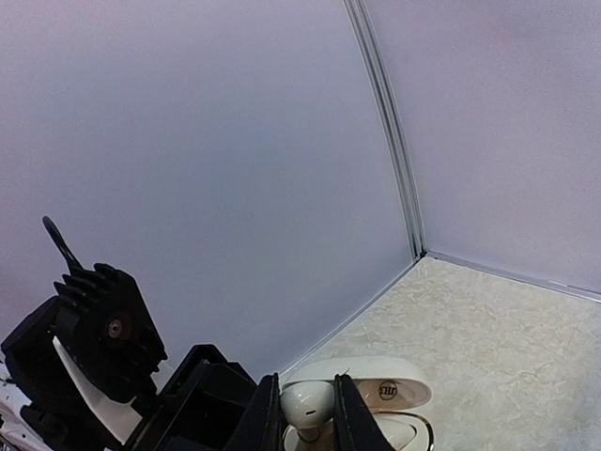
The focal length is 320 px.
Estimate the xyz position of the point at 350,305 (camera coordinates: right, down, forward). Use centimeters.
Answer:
(11.3, 19.0, 72.4)

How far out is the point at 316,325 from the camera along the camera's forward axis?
26.50 inches

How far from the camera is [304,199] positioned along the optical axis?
61.2 cm

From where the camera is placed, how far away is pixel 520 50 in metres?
0.397

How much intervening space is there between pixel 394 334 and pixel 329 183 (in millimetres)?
328

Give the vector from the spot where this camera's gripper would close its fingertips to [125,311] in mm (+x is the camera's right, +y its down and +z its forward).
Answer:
(-69, -19, 13)

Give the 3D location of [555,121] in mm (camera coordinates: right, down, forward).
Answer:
(432, -174, 408)

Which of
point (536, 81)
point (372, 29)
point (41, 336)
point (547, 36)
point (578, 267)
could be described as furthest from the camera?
point (372, 29)

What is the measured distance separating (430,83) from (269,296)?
0.538 m

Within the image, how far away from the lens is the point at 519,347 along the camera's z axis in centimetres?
43.3

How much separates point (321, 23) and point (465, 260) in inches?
24.94

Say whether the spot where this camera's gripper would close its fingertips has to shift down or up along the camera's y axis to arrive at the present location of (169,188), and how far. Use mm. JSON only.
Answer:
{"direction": "up", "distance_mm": 108}

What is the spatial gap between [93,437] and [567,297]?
0.739m

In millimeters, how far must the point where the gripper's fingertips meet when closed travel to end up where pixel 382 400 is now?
30

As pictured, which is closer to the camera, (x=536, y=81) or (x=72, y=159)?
(x=72, y=159)

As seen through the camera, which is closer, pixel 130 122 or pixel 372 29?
pixel 130 122

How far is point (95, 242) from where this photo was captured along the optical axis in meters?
0.409

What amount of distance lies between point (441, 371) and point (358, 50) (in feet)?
2.195

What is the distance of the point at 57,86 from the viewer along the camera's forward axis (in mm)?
340

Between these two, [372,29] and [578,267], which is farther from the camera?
[372,29]

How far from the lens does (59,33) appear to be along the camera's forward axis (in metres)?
0.321

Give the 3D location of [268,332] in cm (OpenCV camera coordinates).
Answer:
(-6.7, 21.2, 60.4)

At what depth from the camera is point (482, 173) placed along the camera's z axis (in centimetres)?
58.4

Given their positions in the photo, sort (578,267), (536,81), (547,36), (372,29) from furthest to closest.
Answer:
(372,29) → (578,267) → (536,81) → (547,36)

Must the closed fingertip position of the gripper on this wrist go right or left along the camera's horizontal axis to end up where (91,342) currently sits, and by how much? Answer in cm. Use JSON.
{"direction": "left", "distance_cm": 7.4}

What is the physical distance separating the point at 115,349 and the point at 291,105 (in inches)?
21.20

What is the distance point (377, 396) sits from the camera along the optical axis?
10.0 centimetres
